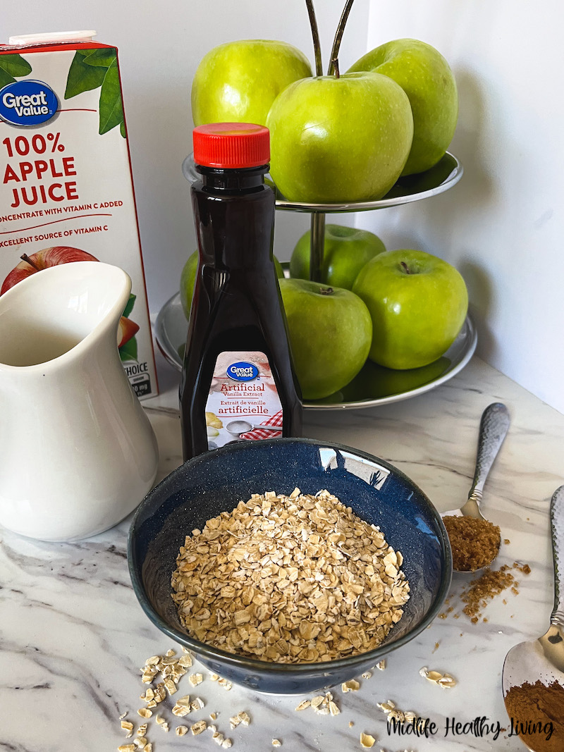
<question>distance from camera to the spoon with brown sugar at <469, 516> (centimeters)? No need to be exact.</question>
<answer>52</answer>
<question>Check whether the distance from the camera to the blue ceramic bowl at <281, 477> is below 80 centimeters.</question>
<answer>yes</answer>
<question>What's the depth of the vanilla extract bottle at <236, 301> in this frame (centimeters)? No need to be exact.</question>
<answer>50</answer>
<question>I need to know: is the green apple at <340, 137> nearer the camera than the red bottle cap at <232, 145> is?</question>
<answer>no</answer>
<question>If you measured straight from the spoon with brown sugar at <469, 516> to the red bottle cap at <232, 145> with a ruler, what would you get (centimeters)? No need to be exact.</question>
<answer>23</answer>
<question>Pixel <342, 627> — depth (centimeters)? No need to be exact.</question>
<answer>45</answer>
